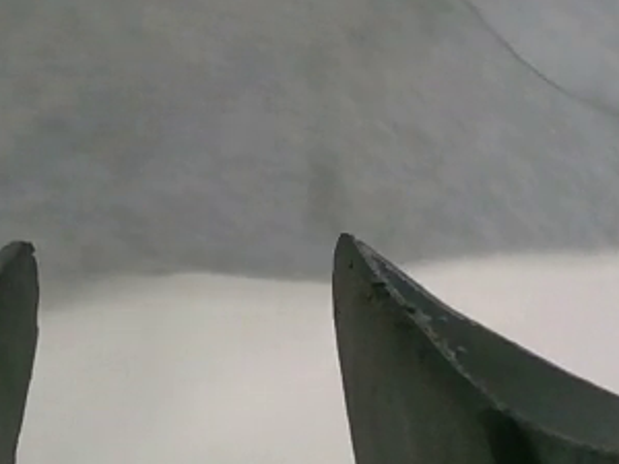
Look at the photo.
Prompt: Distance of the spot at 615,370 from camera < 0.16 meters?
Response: No

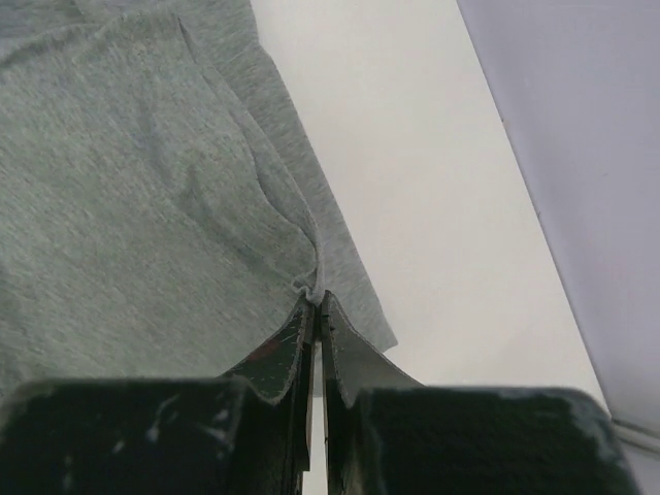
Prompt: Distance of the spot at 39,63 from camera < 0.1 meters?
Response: No

